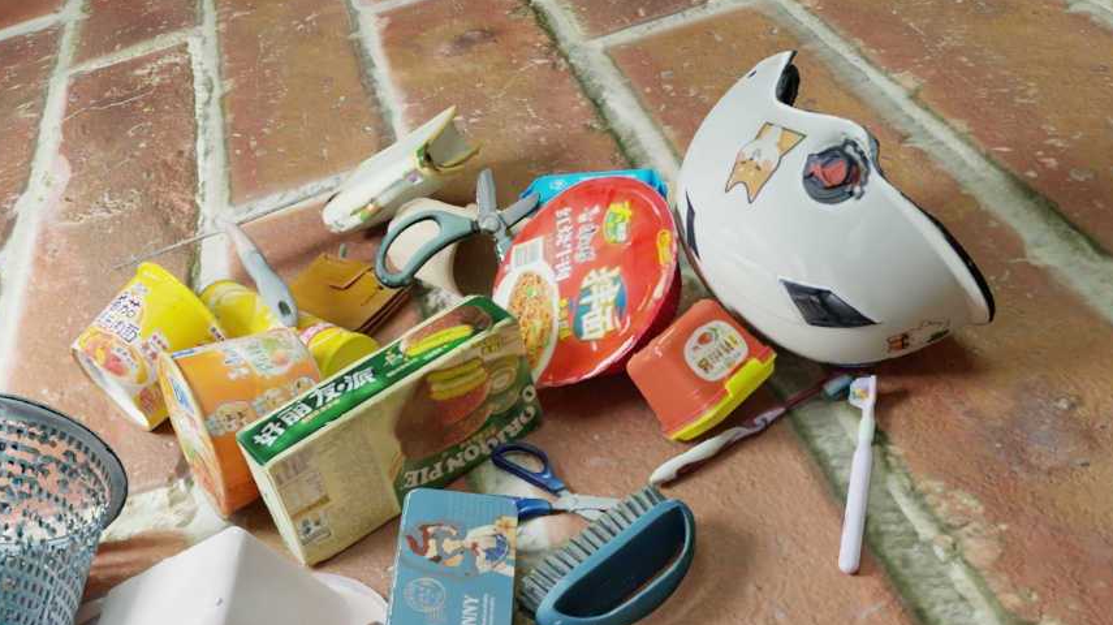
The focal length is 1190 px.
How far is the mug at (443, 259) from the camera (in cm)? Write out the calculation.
Opposite edges: (473, 204), (456, 299)
True size ≈ 9.6 cm
Size in pixels = √((473 − 456)² + (299 − 204)²) = 97 px
Distance = focal length × true size / size in pixels = 1190 × 9.6 / 97 = 117.8 cm
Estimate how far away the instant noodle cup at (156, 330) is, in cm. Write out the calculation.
Opposite edges: (193, 292), (107, 394)
True size ≈ 12.7 cm
Size in pixels = √((193 − 107)² + (394 − 292)²) = 133 px
Distance = focal length × true size / size in pixels = 1190 × 12.7 / 133 = 113.6 cm
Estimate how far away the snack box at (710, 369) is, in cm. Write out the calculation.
Opposite edges: (667, 437), (771, 347)
True size ≈ 10.8 cm
Size in pixels = √((771 − 667)² + (437 − 347)²) = 138 px
Distance = focal length × true size / size in pixels = 1190 × 10.8 / 138 = 93.1 cm
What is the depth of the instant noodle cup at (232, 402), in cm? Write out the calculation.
Opposite edges: (198, 345), (242, 508)
True size ≈ 14.2 cm
Size in pixels = √((242 − 198)² + (508 − 345)²) = 169 px
Distance = focal length × true size / size in pixels = 1190 × 14.2 / 169 = 100.0 cm
